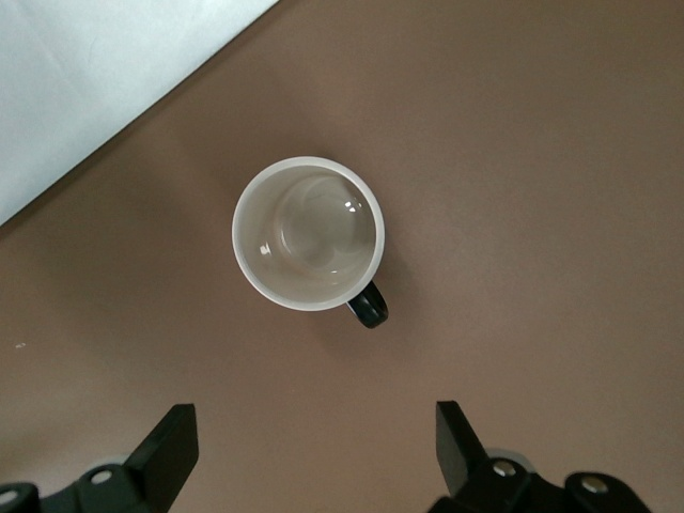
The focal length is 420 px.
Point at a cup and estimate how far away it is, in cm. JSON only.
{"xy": [307, 219], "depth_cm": 33.6}
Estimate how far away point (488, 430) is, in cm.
34.4
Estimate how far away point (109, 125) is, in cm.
33.9
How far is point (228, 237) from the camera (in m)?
0.344
